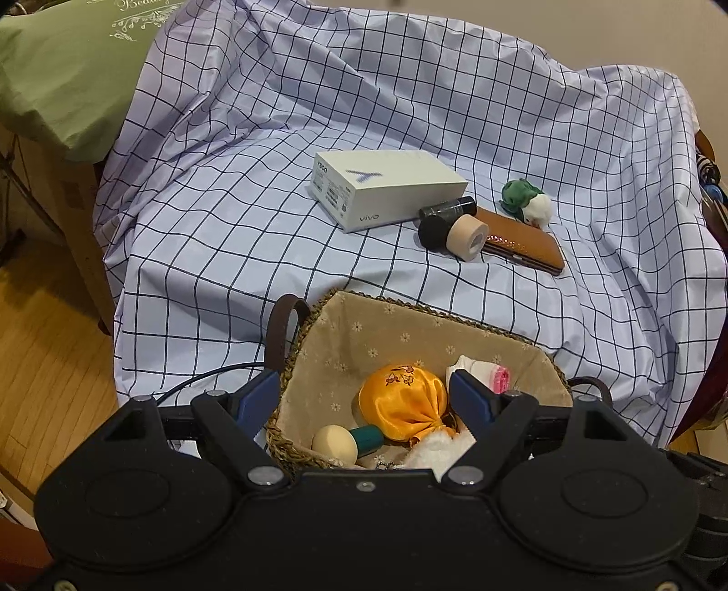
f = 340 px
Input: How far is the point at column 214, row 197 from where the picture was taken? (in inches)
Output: Approximately 13.5 in
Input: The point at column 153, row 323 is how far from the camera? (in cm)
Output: Approximately 28.8 cm
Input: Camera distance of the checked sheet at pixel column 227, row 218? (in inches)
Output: Approximately 13.3 in
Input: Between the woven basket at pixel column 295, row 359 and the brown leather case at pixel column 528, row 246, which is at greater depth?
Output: The brown leather case
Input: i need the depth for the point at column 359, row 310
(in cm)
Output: Approximately 30.1 cm
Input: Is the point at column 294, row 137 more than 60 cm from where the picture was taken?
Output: No
